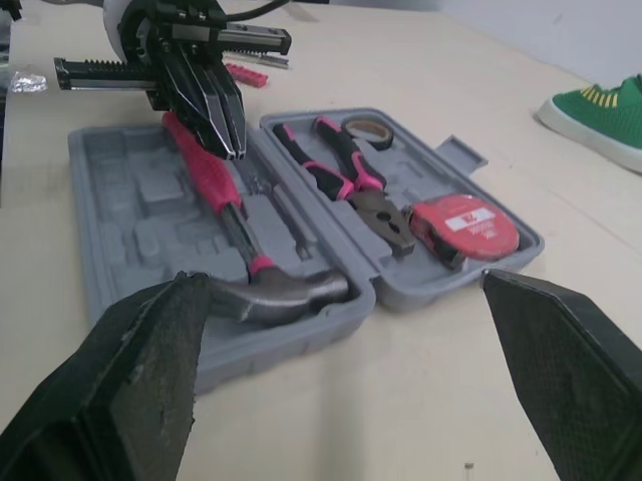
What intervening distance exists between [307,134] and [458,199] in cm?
13.3

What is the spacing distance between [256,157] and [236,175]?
0.069 ft

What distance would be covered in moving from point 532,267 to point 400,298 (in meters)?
0.116

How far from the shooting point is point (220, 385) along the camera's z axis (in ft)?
0.537

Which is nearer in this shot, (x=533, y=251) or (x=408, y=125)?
(x=533, y=251)

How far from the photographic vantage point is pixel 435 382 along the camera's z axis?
0.183m

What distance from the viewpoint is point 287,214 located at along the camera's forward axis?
0.764 feet

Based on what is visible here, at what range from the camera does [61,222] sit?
0.719 ft

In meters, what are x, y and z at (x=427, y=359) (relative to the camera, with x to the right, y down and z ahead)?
(0.050, 0.057, 0.191)

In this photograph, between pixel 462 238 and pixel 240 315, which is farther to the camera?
pixel 462 238

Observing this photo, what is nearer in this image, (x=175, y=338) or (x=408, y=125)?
(x=175, y=338)

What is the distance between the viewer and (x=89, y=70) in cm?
20.1

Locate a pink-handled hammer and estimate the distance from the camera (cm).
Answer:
(272,291), 17.6 cm

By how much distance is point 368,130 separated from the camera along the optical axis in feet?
1.130

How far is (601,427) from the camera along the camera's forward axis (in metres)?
0.061

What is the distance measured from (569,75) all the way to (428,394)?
2.298ft

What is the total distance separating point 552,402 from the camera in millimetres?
73

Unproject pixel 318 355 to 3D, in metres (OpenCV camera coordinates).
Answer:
(-0.002, 0.053, 0.183)
